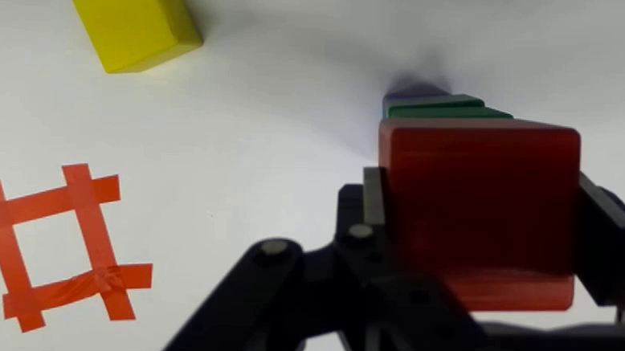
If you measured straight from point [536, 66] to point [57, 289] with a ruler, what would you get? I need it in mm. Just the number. 363
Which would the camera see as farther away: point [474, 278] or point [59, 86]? point [59, 86]
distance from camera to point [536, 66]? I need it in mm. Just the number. 375
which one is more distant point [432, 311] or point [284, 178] point [284, 178]
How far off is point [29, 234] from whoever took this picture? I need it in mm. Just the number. 430
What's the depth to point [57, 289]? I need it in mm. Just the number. 437
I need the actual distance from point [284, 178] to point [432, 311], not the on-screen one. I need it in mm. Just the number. 312
